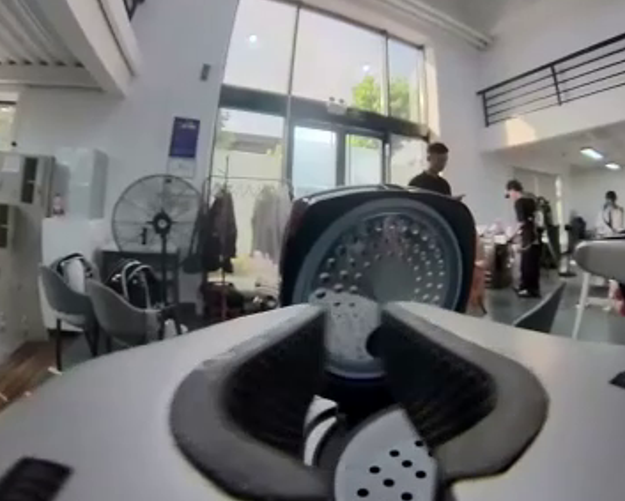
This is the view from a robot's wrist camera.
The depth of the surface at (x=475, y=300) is two hundred seventy-five centimetres.
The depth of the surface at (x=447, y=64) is three hundred seventy-one centimetres.
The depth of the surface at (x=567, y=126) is two hundred sixty-five centimetres.
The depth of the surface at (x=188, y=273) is two hundred eighty-six centimetres.
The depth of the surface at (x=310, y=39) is three hundred fifteen centimetres.
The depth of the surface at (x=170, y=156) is two hundred sixty-four centimetres.
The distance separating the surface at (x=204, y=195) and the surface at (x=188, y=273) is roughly eighty-four centimetres.
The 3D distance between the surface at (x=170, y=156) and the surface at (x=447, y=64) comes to four hundred seventy-seven centimetres.
